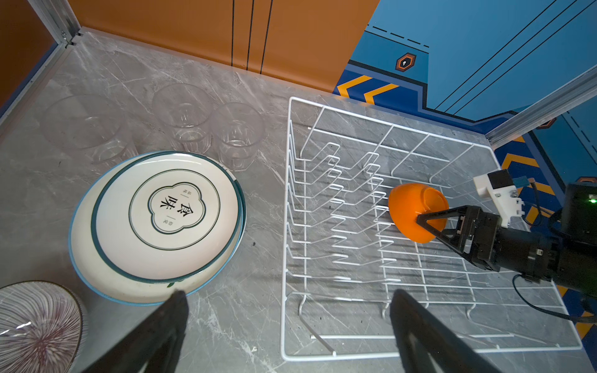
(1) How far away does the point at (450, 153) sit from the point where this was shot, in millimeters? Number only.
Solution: 594
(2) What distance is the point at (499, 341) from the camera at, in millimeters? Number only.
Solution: 396
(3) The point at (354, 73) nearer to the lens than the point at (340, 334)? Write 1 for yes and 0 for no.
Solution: 0
